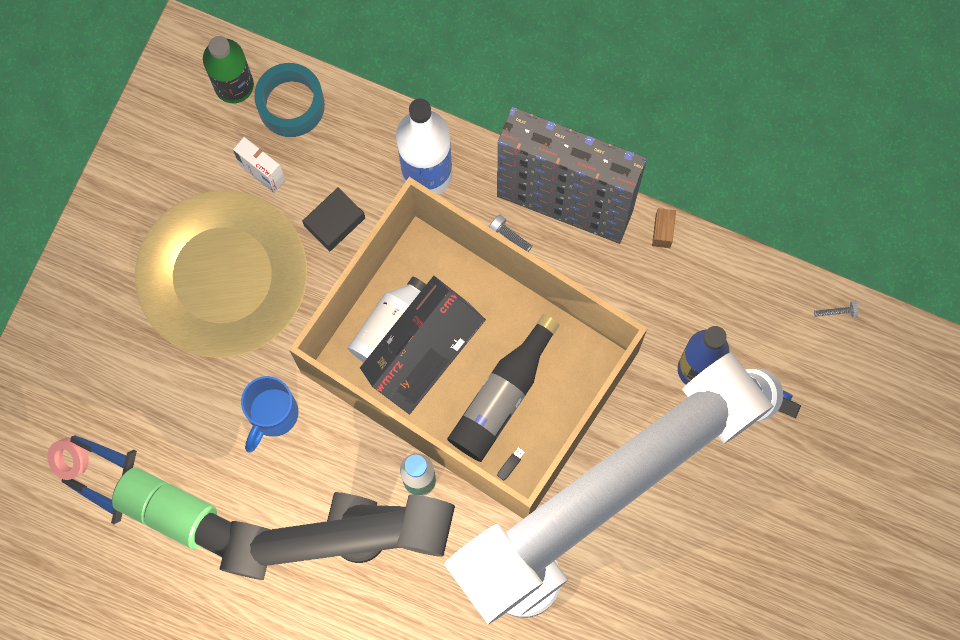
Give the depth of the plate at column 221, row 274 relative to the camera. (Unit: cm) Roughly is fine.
approx. 286 centimeters

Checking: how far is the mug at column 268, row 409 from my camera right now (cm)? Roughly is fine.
approx. 282 centimeters

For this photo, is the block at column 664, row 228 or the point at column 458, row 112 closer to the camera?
the block at column 664, row 228

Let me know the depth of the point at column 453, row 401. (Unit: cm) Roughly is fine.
approx. 282 centimeters

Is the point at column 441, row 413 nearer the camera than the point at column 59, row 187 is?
yes

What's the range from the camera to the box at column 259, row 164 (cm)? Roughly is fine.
approx. 281 centimeters

